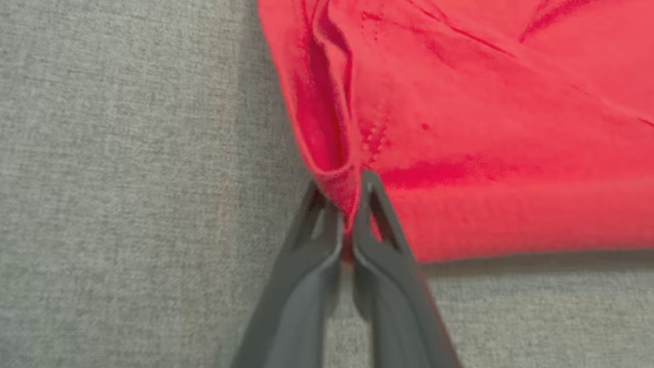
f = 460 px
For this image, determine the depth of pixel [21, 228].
103 millimeters.

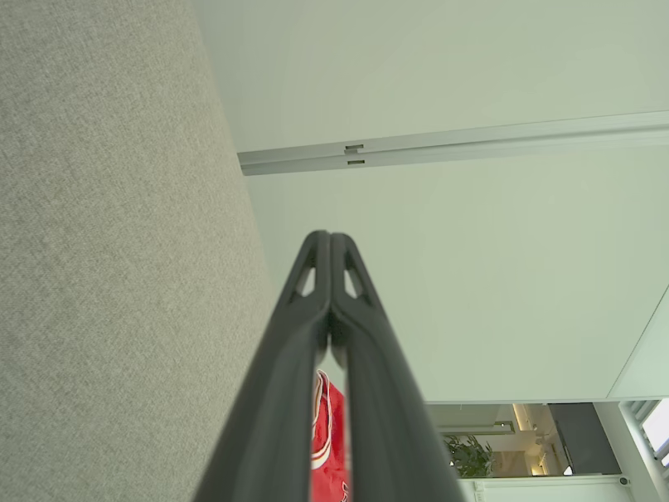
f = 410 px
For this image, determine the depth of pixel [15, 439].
162 millimeters.

